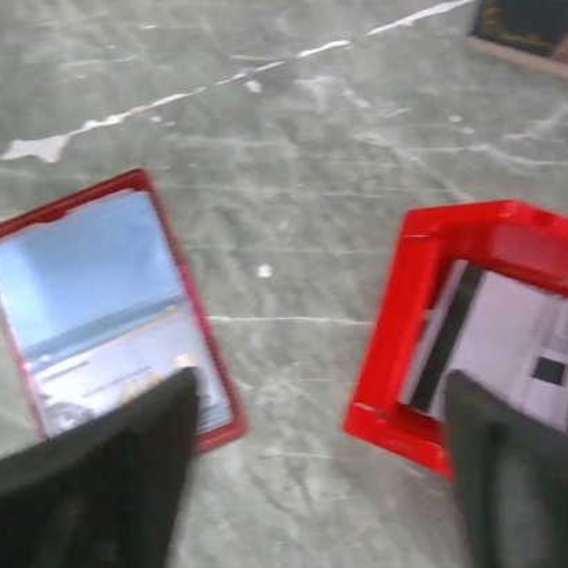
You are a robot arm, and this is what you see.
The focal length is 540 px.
Prompt: What's the distance between the gripper's fingertips and the thin credit card at x=85, y=385? Give it in inches. Digits only.
Response: 7

